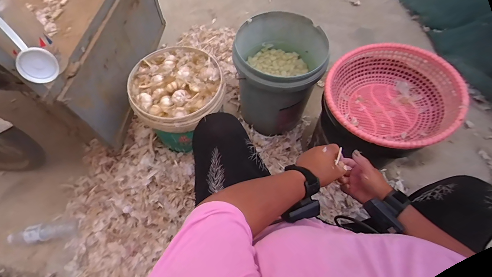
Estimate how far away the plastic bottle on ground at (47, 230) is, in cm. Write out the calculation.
Opposite edges: (7, 238), (78, 225)
True size ≈ 24.2 cm
Size in the image = √((78 - 7)² + (238 - 225)²) = 72 px
Focal length ≈ 260 px
Distance from the camera = focal length × true size / size in the image = 260 × 24.2 / 72 = 87.4 cm
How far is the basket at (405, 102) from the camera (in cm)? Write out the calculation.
Opposite edges: (323, 95), (469, 95)
True size ≈ 39.3 cm
Size in the image = 469 - 323 = 146 px
Distance from the camera = focal length × true size / size in the image = 260 × 39.3 / 146 = 70.0 cm
